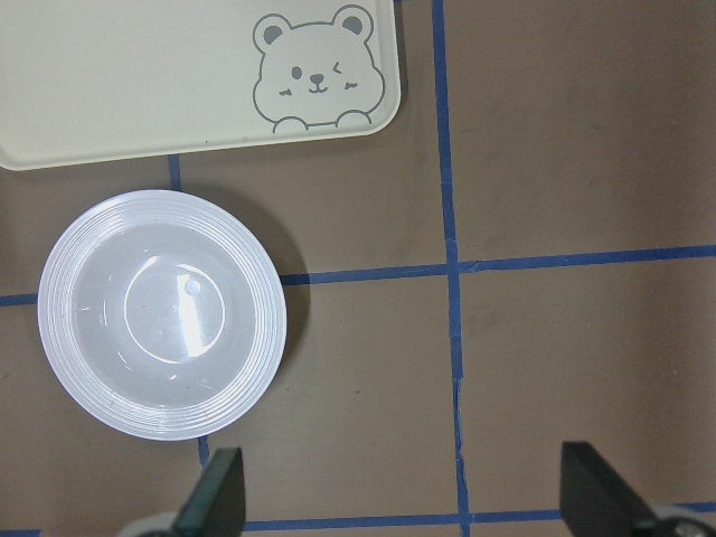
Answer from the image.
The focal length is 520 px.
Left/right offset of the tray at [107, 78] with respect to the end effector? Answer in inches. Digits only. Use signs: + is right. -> -9.3
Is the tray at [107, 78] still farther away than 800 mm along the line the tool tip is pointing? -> No.
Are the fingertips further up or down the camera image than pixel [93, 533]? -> Up.
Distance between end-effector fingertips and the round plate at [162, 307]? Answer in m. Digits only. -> 0.376
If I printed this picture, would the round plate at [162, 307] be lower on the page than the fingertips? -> No.
